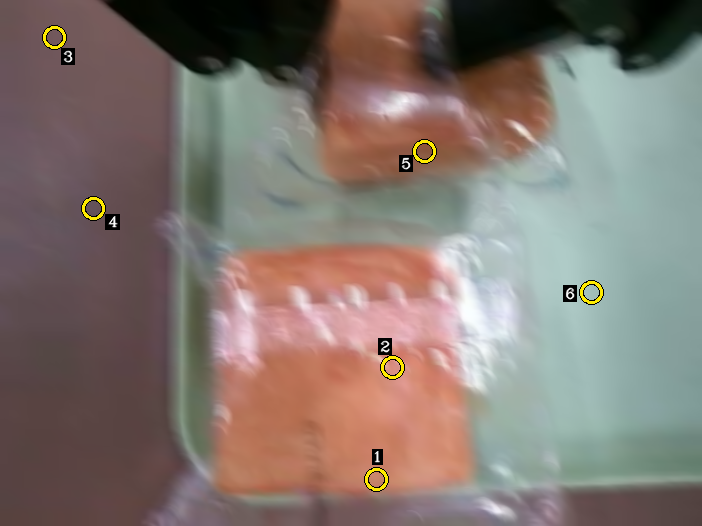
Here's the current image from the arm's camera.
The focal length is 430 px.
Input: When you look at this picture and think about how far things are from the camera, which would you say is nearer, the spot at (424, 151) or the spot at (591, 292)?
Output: the spot at (424, 151)
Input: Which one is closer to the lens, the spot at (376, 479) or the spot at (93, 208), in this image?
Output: the spot at (376, 479)
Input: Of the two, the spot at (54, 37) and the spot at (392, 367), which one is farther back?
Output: the spot at (54, 37)
